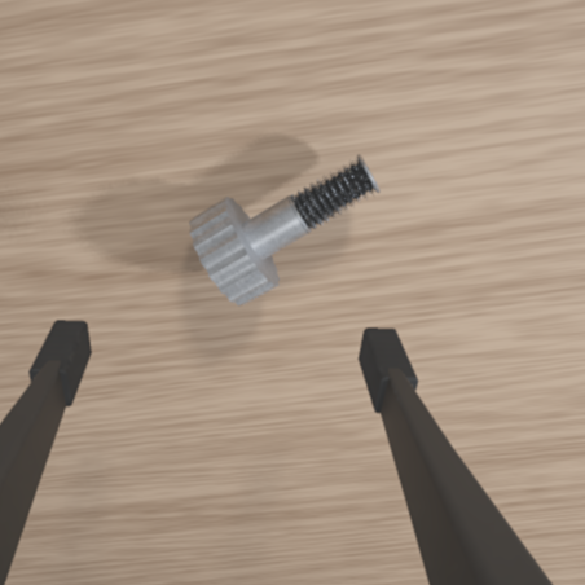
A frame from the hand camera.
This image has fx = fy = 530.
[request] Along the approach direction, how far must the gripper still advance to reach the bolt?
[reply] 0.055 metres.
[request] Check whether the bolt lies right of the TCP.
[reply] Yes.
[request] how far do the fingers have to go forward to get to the point at [550, 109]
[reply] 0.082 metres.
[request] Left or right: which way must the jaws travel to line up with the point at [550, 109]?
[reply] Right.
[request] The point at [557, 509] closer than 0.5 metres to the fingertips?
[reply] Yes.
